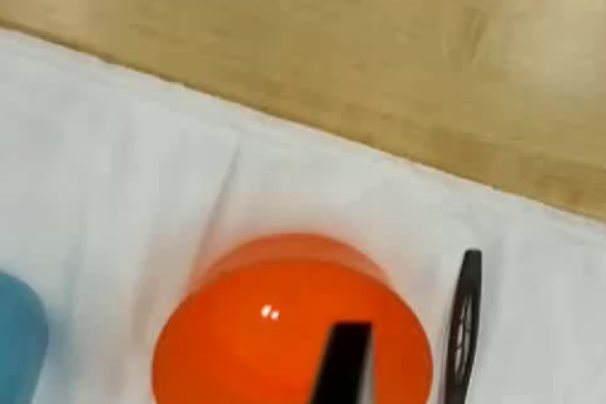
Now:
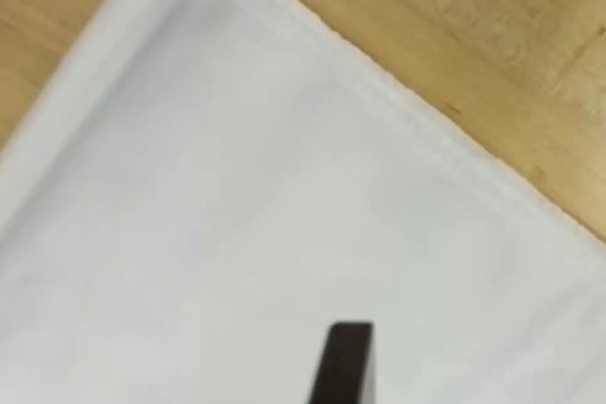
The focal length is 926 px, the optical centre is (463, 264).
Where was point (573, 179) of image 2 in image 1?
out of view
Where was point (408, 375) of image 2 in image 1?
out of view
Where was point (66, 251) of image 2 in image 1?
out of view
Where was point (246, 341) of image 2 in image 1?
out of view
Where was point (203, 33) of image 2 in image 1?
out of view
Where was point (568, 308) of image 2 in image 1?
out of view
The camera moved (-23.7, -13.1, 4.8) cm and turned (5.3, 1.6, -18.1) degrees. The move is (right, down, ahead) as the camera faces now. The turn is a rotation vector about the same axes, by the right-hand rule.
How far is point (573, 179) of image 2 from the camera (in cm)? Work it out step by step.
Match in image 1: out of view, so can't triangulate
Estimated depth ≈ 29.7 cm
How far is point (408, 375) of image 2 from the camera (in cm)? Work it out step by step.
Match in image 1: out of view, so can't triangulate
Estimated depth ≈ 32.3 cm
